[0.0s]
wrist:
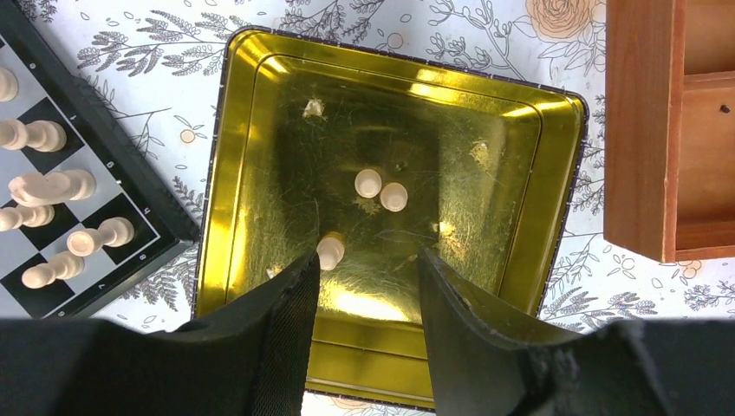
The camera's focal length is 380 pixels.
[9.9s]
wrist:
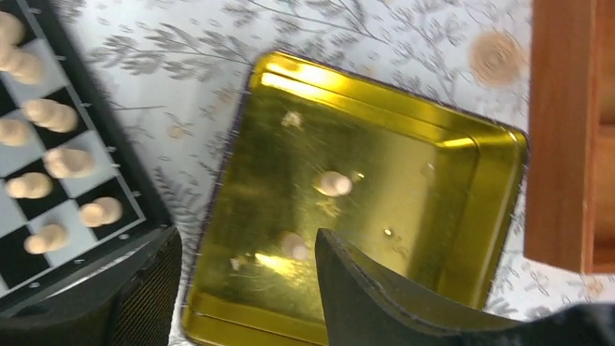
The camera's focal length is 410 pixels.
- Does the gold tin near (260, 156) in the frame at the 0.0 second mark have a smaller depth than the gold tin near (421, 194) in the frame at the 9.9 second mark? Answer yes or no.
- yes
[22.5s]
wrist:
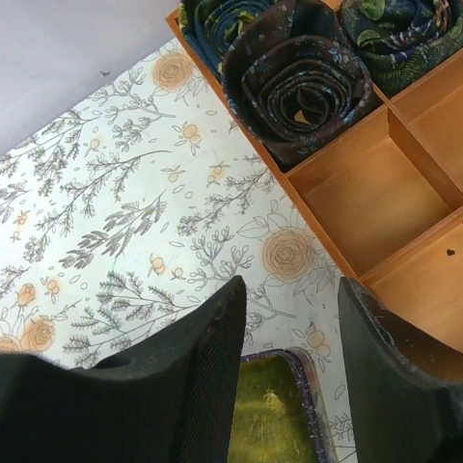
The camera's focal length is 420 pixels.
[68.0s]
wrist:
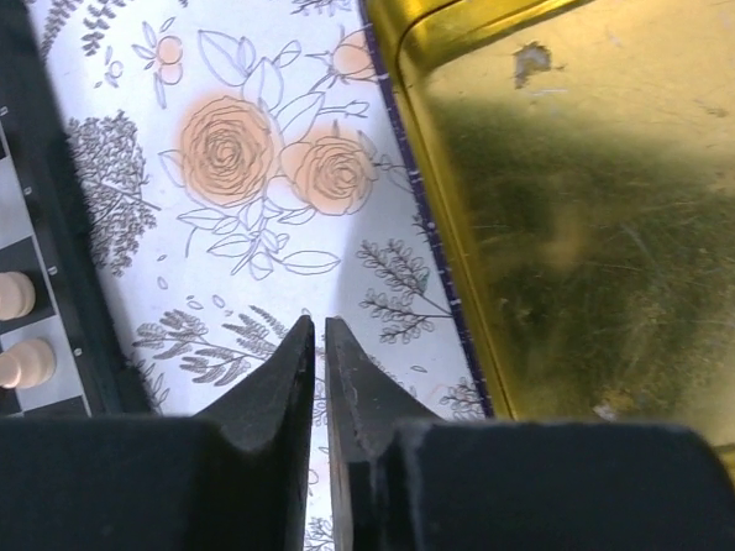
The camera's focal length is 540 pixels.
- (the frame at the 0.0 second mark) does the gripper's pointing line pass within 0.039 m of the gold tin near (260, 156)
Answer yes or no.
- no
